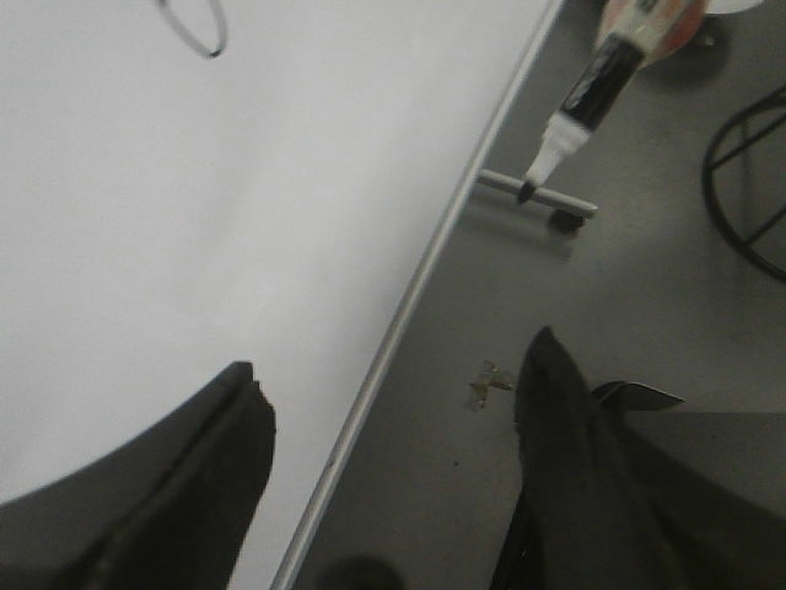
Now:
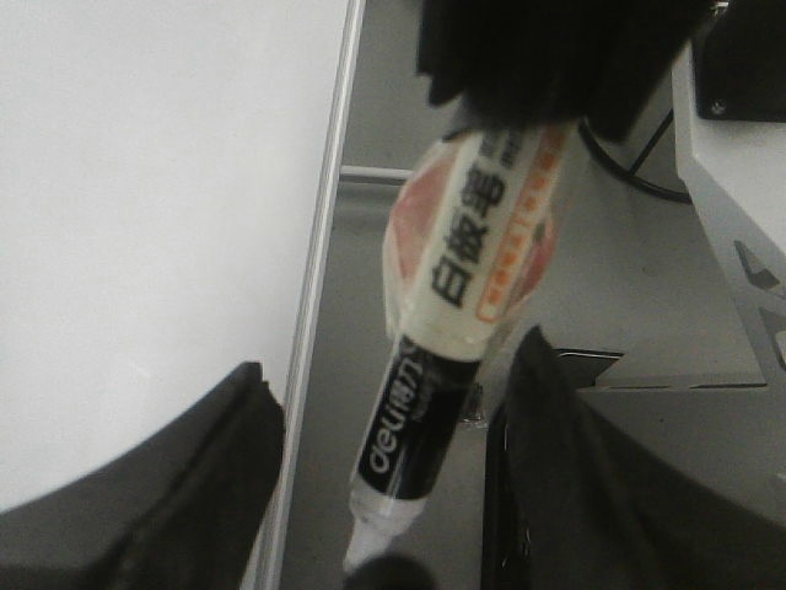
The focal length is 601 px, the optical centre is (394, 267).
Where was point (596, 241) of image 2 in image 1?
[693, 297]
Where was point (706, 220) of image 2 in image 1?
out of view
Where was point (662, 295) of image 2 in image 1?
[745, 365]
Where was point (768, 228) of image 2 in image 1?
out of view
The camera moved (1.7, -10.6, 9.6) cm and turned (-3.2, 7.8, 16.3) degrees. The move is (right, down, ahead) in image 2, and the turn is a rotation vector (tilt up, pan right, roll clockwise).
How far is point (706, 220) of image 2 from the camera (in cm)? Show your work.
Match in image 1: out of view, so can't triangulate
Depth ≈ 37.2 cm
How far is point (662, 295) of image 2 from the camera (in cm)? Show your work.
Match in image 1: (745, 365)
Lens distortion: small
With the camera's turn undone = (745, 365) rotated by (3.2, -7.8, -16.3) degrees = (650, 242)
Shift in y = 242 - 295 = -53 px
Pixels from centre = 242 - 267 = -25 px
Depth = (focal length × move down - pixels from centre × move ahead) / shift = (601 × (-10.6) - (-25) × 9.6) / (-53) = (-6370.6 - (-240)) / (-53) = -6130.6 / (-53) = 115.7 cm
